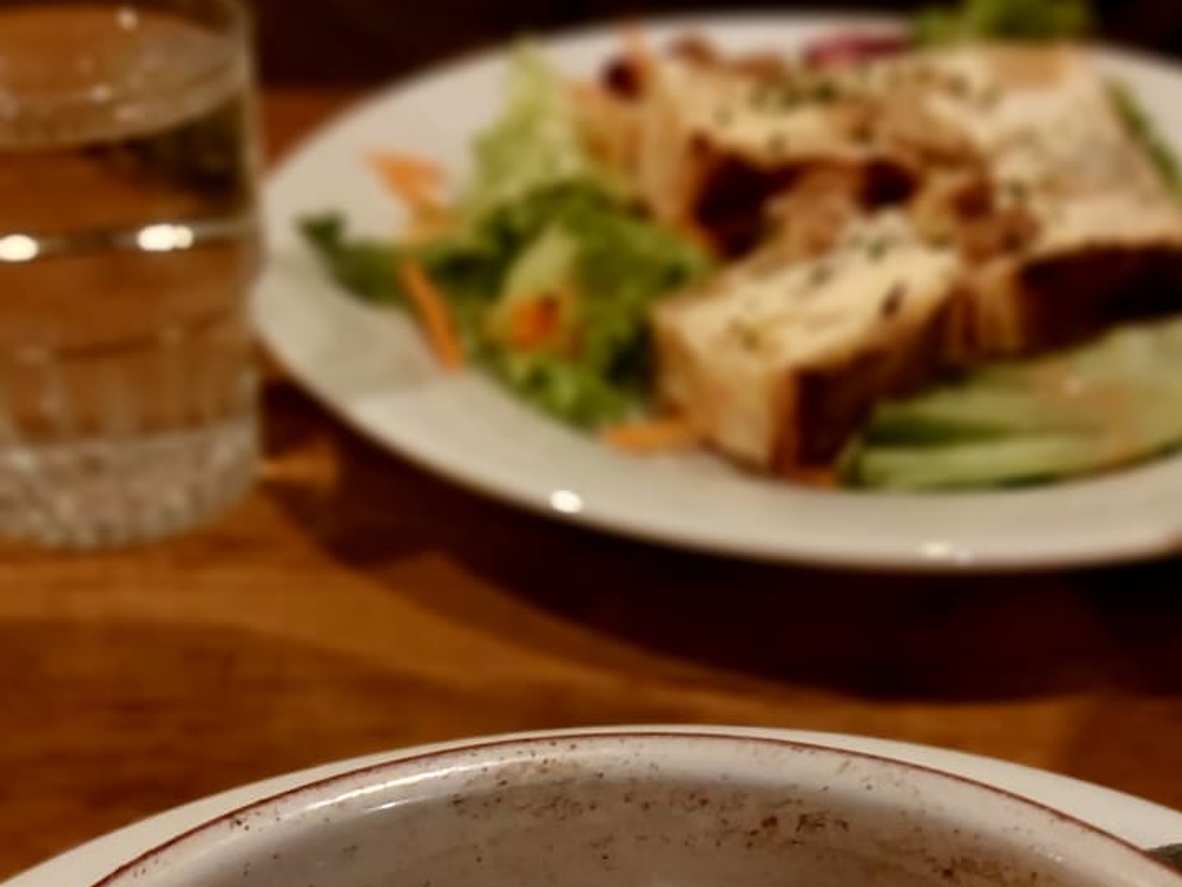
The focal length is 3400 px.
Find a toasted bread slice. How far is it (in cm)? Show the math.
Pixel: (804, 344)
Endpoints: (672, 405), (958, 270)
Span in pixels = sqrt((958 - 672)^2 + (405 - 270)^2) = 316 px
Actual span ≈ 7.5 cm
Depth = focal length * actual span / span in pixels = 3400 * 7.5 / 316 = 80.7 cm
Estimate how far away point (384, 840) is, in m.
0.553
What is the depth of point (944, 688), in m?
0.722
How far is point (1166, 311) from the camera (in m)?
0.864
